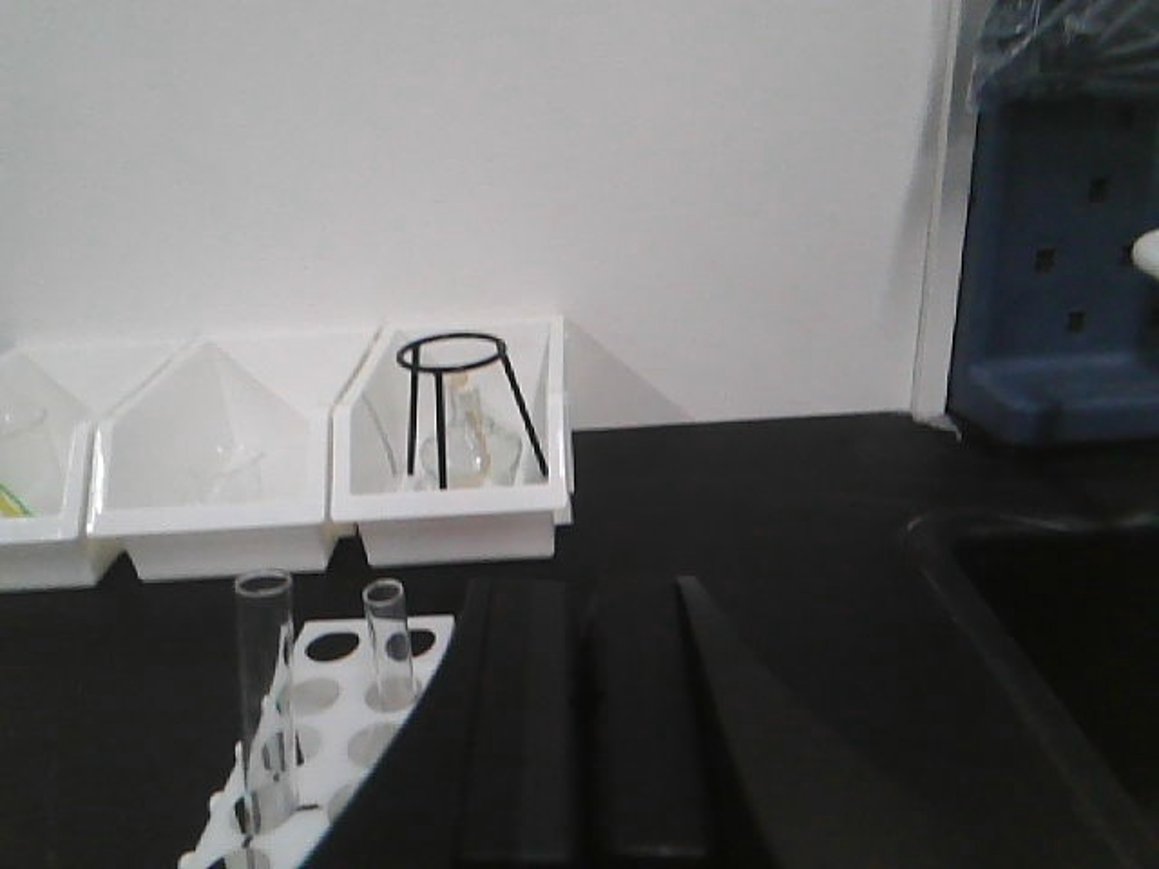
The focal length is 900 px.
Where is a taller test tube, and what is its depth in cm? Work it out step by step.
Pixel: (263, 592)
Opposite edges: (263, 571), (269, 829)
Apparent size = sqrt((269 - 263)**2 + (829 - 571)**2) = 258 px
True size ~ 9.1 cm
Distance from the camera = focal length * true size / apparent size = 900 * 9.1 / 258 = 31.7 cm
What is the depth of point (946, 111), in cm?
71.1
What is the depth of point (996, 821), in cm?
41.0
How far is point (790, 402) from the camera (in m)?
0.812
